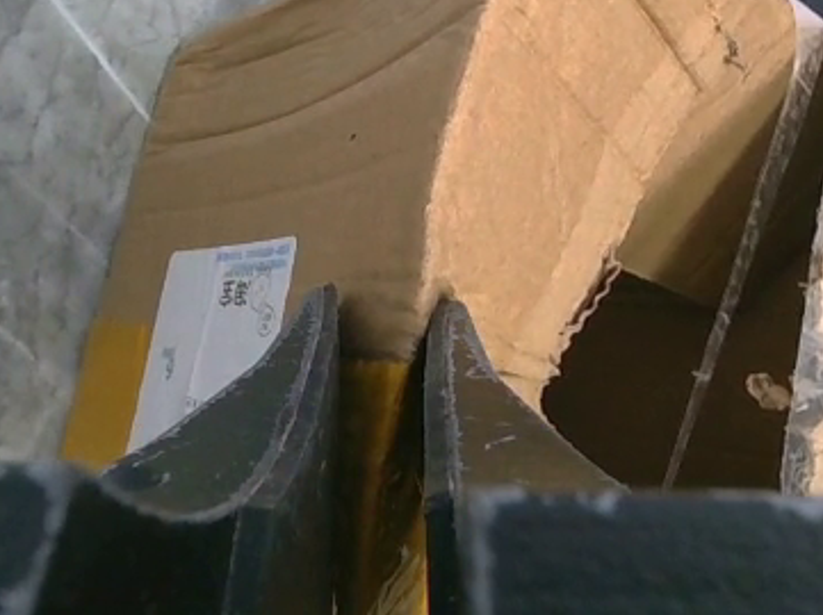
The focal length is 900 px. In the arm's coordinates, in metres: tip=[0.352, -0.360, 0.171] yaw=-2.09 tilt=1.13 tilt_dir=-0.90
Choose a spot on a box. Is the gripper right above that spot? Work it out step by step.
Box: pixel (550, 112)
Spot straight below the gripper: (208, 313)
Offset right in the image ≈ 0.015 m
Offset up in the image ≈ 0.034 m
Image right, in the arm's axes = (cos(yaw), sin(yaw)) = (cos(-2.09), sin(-2.09)) = (-0.496, -0.868)
Image up, in the arm's axes = (-sin(yaw), cos(yaw)) = (0.868, -0.496)
Move = offset right × image right + offset up × image up = 0.015 × (-0.496, -0.868) + 0.034 × (0.868, -0.496) = (0.022, -0.030) m
Target = tip + move = (0.352, -0.360) + (0.022, -0.030) = (0.374, -0.390) m
Distance to move = √(0.022² + (-0.030)²) = 0.037 m
Lined up (within 0.02 m)? 0.037 ≥ 0.02, so no
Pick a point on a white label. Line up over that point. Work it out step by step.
White label: pixel (219, 308)
Spot straight below the gripper: (208, 313)
Offset right in the image ≈ -0.004 m
Offset up in the image ≈ 0.001 m
Image right, in the arm's axes = (cos(yaw), sin(yaw)) = (cos(-2.09), sin(-2.09)) = (-0.496, -0.868)
Image up, in the arm's axes = (-sin(yaw), cos(yaw)) = (0.868, -0.496)
Move = offset right × image right + offset up × image up = -0.004 × (-0.496, -0.868) + 0.001 × (0.868, -0.496) = (0.003, 0.003) m
Target = tip + move = (0.352, -0.360) + (0.003, 0.003) = (0.355, -0.357) m
Distance to move = √(0.003² + 0.003²) = 0.004 m
Lined up already (within 0.02 m)? 0.004 < 0.02, so yes
